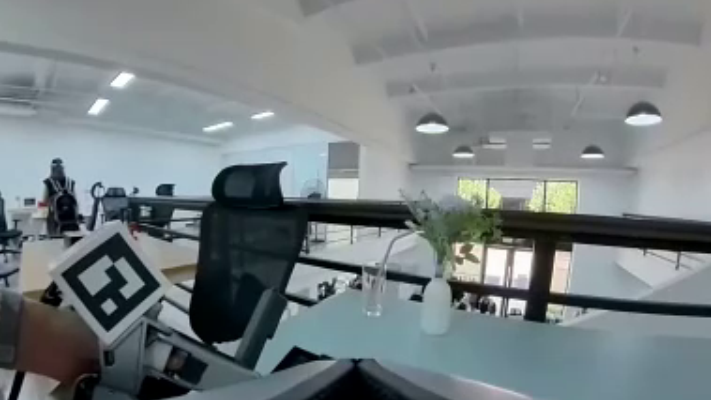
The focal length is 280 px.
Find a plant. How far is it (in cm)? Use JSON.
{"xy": [451, 224], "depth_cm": 58.0}
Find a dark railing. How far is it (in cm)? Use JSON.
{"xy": [550, 233], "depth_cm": 66.0}
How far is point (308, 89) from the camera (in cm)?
421.6
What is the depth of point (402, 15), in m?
3.609
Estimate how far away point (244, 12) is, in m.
3.047
